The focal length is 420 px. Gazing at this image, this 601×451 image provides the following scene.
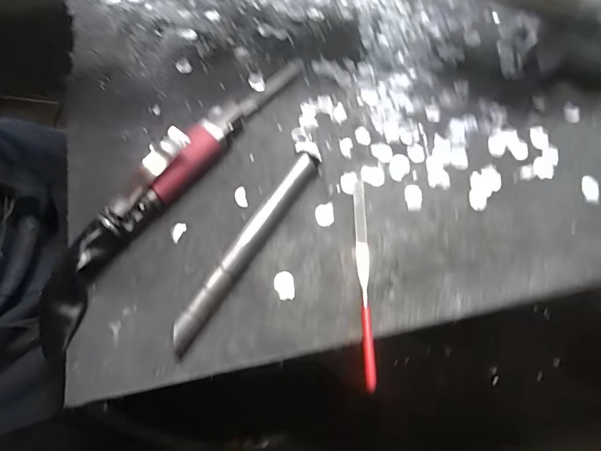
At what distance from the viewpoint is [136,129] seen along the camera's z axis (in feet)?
1.325

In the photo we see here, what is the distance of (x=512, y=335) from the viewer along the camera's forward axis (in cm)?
110.0

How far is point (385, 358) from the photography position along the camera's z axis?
1077 mm

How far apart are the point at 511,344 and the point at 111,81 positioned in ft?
3.618

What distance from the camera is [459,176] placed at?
0.381 metres

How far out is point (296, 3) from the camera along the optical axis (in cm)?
49.7

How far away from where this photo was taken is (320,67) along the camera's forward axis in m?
0.446

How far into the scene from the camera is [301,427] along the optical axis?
1.056 m

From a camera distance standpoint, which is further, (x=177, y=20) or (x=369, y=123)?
(x=177, y=20)

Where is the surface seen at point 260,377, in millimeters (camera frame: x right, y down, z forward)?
(-107, 405, 1110)

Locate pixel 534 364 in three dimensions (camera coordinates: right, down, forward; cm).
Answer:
(60.5, 35.9, 107.7)

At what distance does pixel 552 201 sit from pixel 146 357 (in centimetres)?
36.7

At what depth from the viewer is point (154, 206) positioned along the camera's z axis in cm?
34.7

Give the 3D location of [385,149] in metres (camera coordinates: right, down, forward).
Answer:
(0.081, -0.072, 0.397)

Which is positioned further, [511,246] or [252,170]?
[252,170]

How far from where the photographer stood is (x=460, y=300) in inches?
12.92

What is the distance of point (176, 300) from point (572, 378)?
1115 mm

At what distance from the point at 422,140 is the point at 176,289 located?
263 mm

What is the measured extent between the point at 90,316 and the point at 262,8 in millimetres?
388

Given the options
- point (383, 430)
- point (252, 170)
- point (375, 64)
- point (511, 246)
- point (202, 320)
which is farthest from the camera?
point (383, 430)

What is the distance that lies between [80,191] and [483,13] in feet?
1.569

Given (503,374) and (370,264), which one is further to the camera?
(503,374)

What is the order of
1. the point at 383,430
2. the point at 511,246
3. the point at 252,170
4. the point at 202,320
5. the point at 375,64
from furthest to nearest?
the point at 383,430 → the point at 375,64 → the point at 252,170 → the point at 511,246 → the point at 202,320
